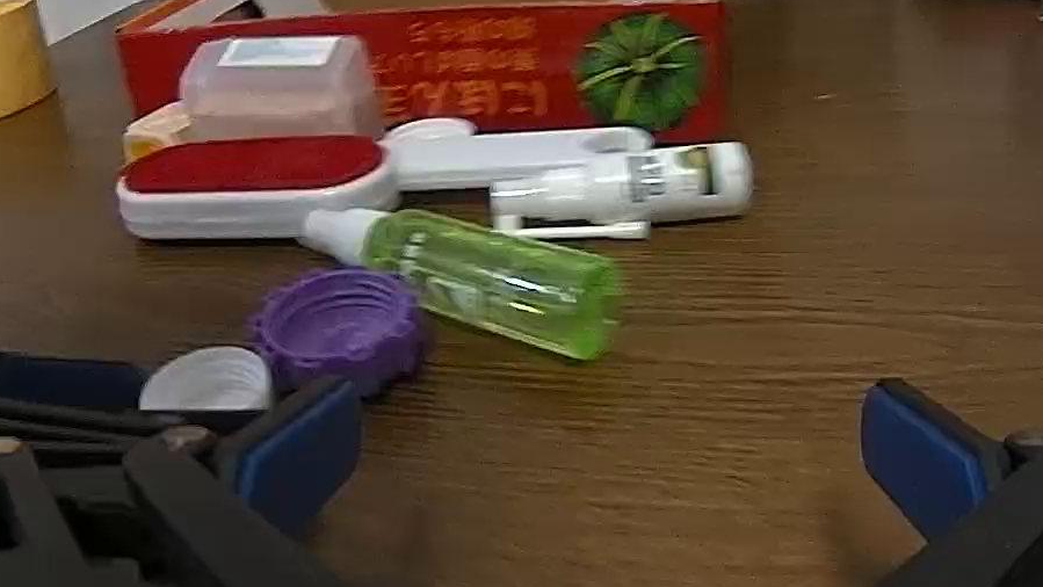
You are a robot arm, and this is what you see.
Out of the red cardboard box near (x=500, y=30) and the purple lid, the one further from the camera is the red cardboard box.
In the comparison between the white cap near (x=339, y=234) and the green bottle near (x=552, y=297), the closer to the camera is the green bottle.
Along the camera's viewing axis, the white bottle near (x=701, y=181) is 326 millimetres out.
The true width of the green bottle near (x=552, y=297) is 31 millimetres.
